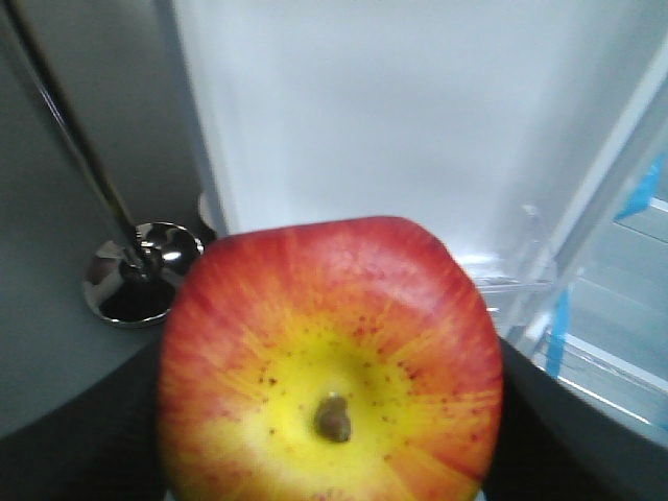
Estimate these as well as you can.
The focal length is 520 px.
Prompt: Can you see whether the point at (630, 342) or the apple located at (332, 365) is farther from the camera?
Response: the point at (630, 342)

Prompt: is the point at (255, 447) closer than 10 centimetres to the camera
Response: yes

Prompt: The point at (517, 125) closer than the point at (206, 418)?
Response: no

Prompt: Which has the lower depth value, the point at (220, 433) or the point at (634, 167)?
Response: the point at (220, 433)

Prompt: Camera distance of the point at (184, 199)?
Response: 157.5 centimetres

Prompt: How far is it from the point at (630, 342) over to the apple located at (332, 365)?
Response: 109.8 centimetres

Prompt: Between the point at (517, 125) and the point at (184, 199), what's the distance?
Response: 130.2 centimetres

